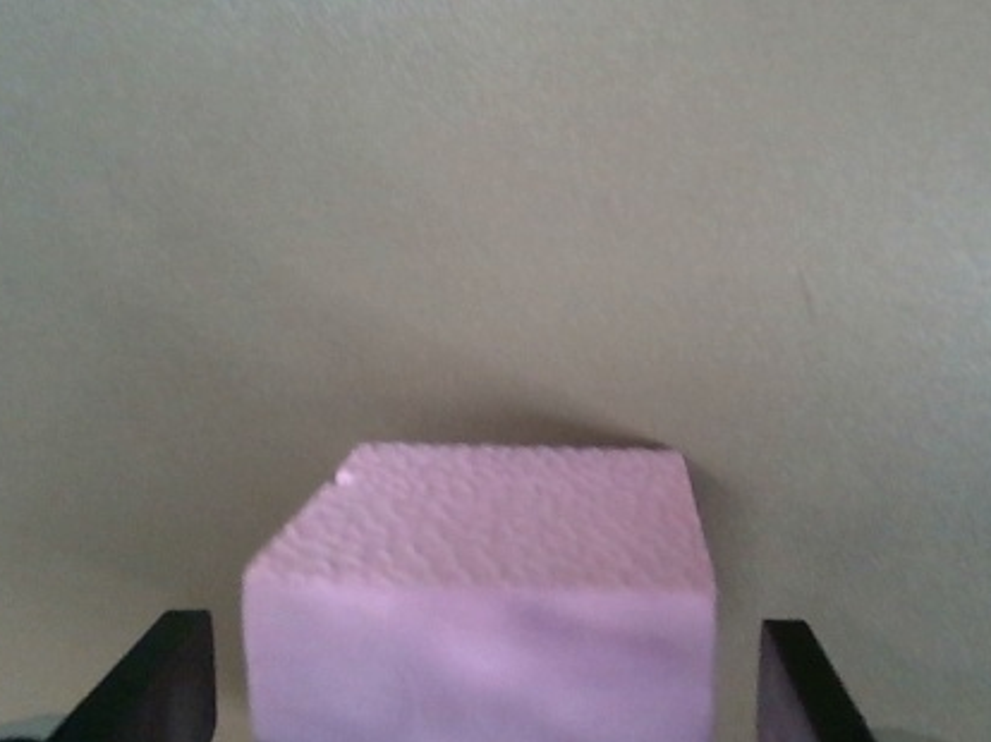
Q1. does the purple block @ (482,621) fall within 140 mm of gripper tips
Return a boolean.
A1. True

